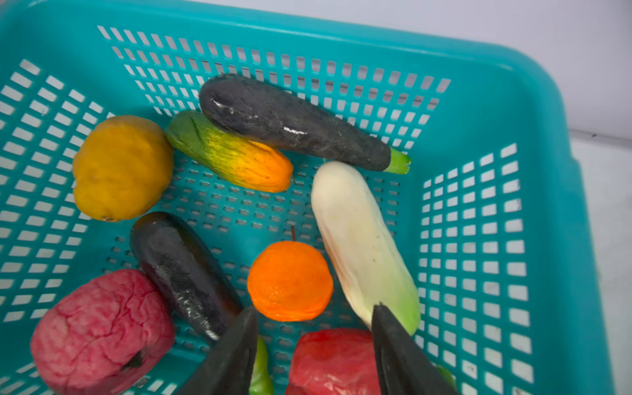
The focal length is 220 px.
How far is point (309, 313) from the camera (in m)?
0.145
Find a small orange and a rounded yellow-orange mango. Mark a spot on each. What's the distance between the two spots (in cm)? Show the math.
Small orange: pixel (290, 283), depth ≈ 14.5 cm
Rounded yellow-orange mango: pixel (123, 158), depth ≈ 16.8 cm
Difference in the image plane ≈ 15.1 cm
Depth difference = 16.8 − 14.5 = 2.3 cm
Total distance = √(difference in the image plane² + depth difference²) = √(15.1² + 2.3²) = 15.3 cm
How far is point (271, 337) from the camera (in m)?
0.182
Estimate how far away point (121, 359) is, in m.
0.125
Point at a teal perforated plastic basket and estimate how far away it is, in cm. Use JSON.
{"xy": [484, 211], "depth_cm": 14.0}
